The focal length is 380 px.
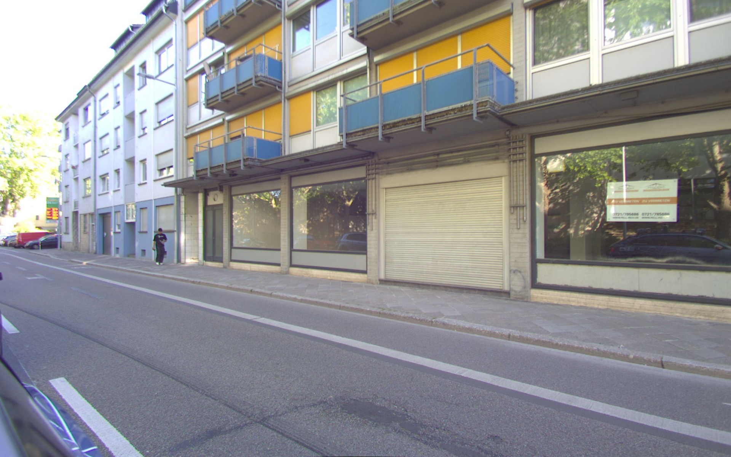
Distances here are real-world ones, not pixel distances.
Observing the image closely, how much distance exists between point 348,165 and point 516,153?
16.0 feet

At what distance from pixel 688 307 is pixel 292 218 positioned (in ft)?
34.4

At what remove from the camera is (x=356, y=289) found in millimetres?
9764

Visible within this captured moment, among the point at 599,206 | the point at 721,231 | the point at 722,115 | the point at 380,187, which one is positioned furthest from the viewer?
the point at 721,231

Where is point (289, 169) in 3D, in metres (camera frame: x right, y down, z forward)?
(-2.39, -1.92, 12.98)

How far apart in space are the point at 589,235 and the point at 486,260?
5.57 metres

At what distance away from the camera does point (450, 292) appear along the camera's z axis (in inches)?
352

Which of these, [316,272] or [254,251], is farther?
[254,251]

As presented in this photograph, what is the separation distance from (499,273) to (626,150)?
3305mm

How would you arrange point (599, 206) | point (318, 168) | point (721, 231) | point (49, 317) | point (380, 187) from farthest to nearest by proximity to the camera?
point (721, 231)
point (599, 206)
point (318, 168)
point (380, 187)
point (49, 317)

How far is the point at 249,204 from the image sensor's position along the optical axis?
54.1 ft

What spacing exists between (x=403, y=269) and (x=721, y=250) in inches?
606

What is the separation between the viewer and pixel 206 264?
17010 millimetres

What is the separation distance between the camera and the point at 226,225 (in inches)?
621

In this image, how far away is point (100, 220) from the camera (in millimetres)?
28758

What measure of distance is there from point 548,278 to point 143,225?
877 inches

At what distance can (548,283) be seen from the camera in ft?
25.2

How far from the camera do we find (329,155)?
1087 cm

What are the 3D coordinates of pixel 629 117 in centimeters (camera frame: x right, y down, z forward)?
(480, -189, 676)

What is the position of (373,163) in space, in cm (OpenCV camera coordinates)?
(38, -172, 1046)

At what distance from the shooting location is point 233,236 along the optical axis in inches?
628

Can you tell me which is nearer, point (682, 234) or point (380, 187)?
point (380, 187)

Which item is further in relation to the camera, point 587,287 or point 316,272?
point 316,272
